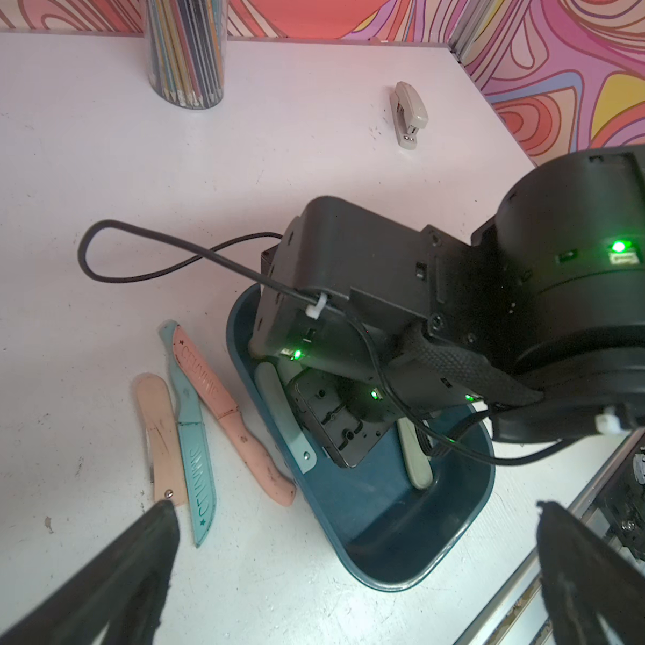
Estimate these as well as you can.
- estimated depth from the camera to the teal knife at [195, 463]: 27.9 centimeters.
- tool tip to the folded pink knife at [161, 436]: 23.6 centimeters.
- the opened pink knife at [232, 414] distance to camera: 29.7 centimeters.
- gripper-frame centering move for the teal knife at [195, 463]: Left 12.0 centimeters / down 13.2 centimeters.
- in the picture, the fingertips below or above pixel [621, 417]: Below.
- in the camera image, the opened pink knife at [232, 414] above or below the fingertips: Above.
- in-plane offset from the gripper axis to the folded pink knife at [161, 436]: Left 14.6 centimeters / down 11.3 centimeters.
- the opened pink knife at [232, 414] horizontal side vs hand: Left.
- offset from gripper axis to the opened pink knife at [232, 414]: Left 9.8 centimeters / down 11.3 centimeters.
